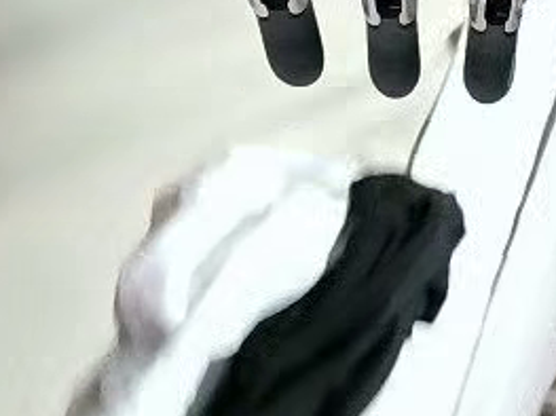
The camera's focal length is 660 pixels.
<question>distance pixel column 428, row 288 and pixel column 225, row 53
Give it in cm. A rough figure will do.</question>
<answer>25 centimeters</answer>
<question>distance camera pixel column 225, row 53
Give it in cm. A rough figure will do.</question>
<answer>48 centimeters</answer>
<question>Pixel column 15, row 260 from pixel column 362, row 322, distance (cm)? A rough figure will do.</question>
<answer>24 centimeters</answer>
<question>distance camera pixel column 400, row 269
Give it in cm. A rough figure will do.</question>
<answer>53 centimeters</answer>
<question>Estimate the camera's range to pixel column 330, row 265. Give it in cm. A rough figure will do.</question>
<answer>50 centimeters</answer>
